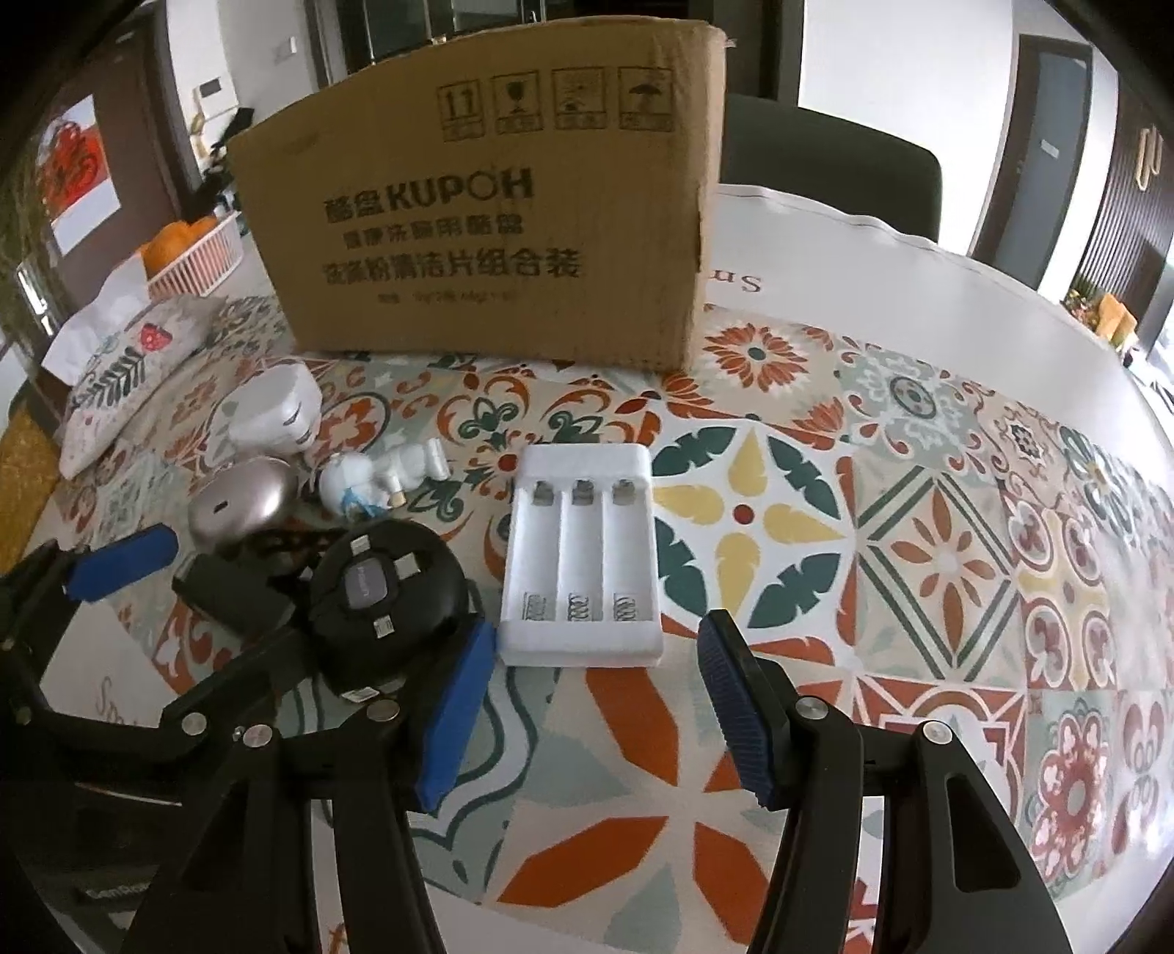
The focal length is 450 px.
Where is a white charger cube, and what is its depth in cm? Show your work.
Location: (580, 601)
Opposite edges: (507, 555), (655, 555)
Apparent size = 655 - 507 = 148 px
True size ≈ 4.6 cm
Depth = focal length × true size / apparent size = 450 × 4.6 / 148 = 14.0 cm
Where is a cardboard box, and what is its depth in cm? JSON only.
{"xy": [511, 190], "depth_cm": 13.3}
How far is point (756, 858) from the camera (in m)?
0.09
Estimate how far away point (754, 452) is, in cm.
17.4
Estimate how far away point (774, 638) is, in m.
0.13
